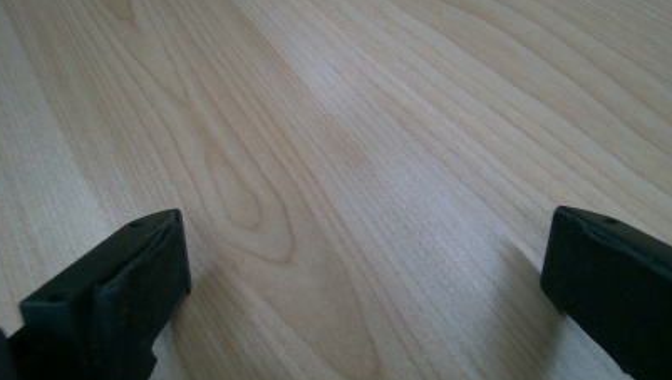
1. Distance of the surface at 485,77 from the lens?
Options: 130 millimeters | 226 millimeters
130 millimeters
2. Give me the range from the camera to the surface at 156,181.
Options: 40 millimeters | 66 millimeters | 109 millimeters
109 millimeters
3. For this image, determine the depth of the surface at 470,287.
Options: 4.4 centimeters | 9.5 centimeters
9.5 centimeters
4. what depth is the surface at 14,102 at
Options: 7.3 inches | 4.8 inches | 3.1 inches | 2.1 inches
4.8 inches
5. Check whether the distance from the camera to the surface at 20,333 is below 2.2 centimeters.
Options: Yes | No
No
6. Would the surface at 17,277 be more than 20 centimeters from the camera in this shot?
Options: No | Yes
No
